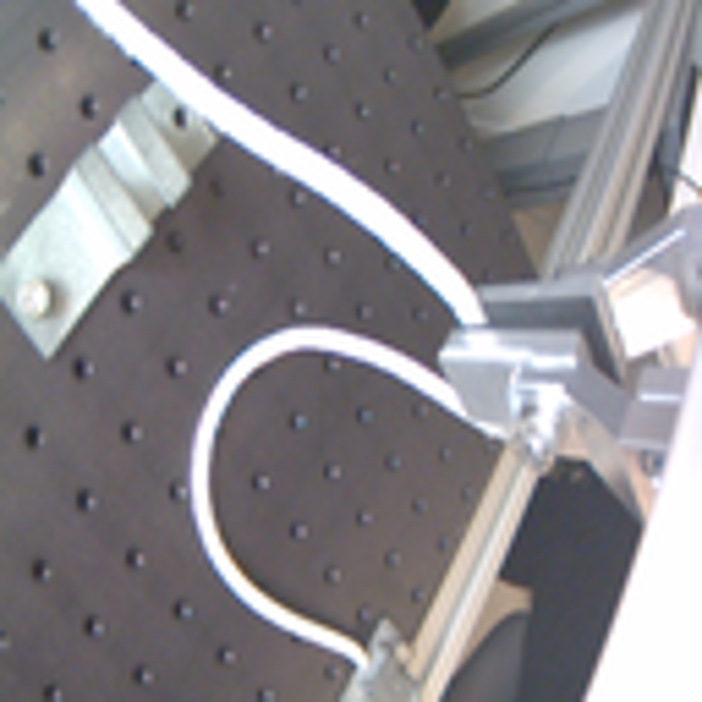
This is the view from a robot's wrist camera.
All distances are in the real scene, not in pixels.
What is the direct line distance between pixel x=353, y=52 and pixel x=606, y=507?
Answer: 28.4 in
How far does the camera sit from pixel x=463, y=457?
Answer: 12.4 in
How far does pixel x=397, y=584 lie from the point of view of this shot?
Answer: 11.3 in
